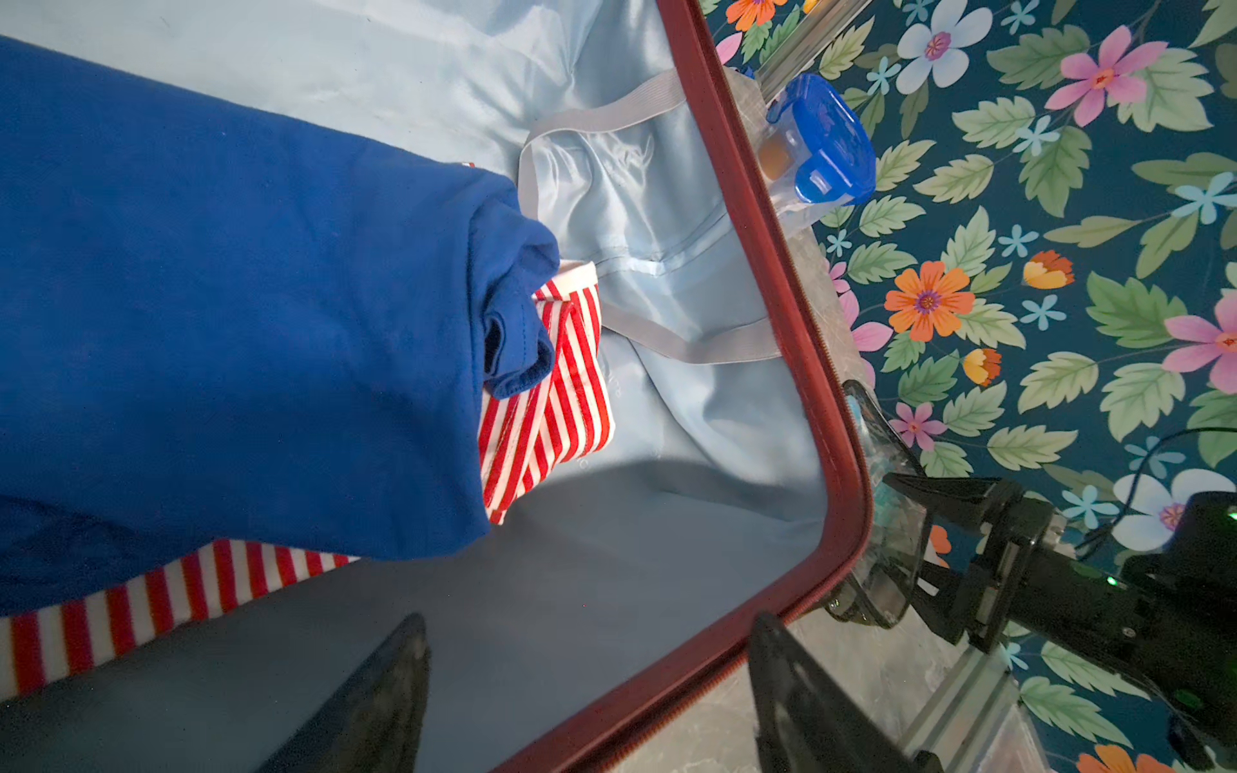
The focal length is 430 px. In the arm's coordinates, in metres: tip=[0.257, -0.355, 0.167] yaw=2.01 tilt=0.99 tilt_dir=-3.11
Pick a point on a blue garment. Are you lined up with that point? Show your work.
Blue garment: pixel (268, 285)
Spot straight below the gripper: (469, 623)
Gap right in the image: about -0.089 m
Gap up in the image: about 0.111 m
Image right, in the arm's axes = (cos(yaw), sin(yaw)) = (cos(2.01), sin(2.01)) = (-0.425, 0.905)
Image up, in the arm's axes = (-sin(yaw), cos(yaw)) = (-0.905, -0.425)
Move = gap right * image right + gap up * image up = -0.089 * (-0.425, 0.905) + 0.111 * (-0.905, -0.425) = (-0.063, -0.128) m
New position = tip + move = (0.257, -0.355) + (-0.063, -0.128) = (0.194, -0.483) m
Distance to move = sqrt((-0.063)^2 + (-0.128)^2) = 0.143 m
Lined up (within 0.02 m)? 0.143 >= 0.02, so no
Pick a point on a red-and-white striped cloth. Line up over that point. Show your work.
Red-and-white striped cloth: pixel (547, 425)
Spot straight below the gripper: (469, 623)
Gap right in the image: about 0.036 m
Gap up in the image: about 0.084 m
Image right, in the arm's axes = (cos(yaw), sin(yaw)) = (cos(2.01), sin(2.01)) = (-0.425, 0.905)
Image up, in the arm's axes = (-sin(yaw), cos(yaw)) = (-0.905, -0.425)
Move = gap right * image right + gap up * image up = 0.036 * (-0.425, 0.905) + 0.084 * (-0.905, -0.425) = (-0.091, -0.003) m
New position = tip + move = (0.257, -0.355) + (-0.091, -0.003) = (0.166, -0.358) m
Distance to move = sqrt((-0.091)^2 + (-0.003)^2) = 0.091 m
Lined up to begin with (within 0.02 m)? 0.091 >= 0.02, so no
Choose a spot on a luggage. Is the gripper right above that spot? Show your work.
Luggage: pixel (453, 95)
Spot straight below the gripper: (469, 623)
Gap right in the image: about -0.034 m
Gap up in the image: about 0.312 m
Image right, in the arm's axes = (cos(yaw), sin(yaw)) = (cos(2.01), sin(2.01)) = (-0.425, 0.905)
Image up, in the arm's axes = (-sin(yaw), cos(yaw)) = (-0.905, -0.425)
Move = gap right * image right + gap up * image up = -0.034 * (-0.425, 0.905) + 0.312 * (-0.905, -0.425) = (-0.268, -0.163) m
New position = tip + move = (0.257, -0.355) + (-0.268, -0.163) = (-0.011, -0.518) m
Distance to move = sqrt((-0.268)^2 + (-0.163)^2) = 0.314 m
Lined up (within 0.02 m)? 0.314 >= 0.02, so no
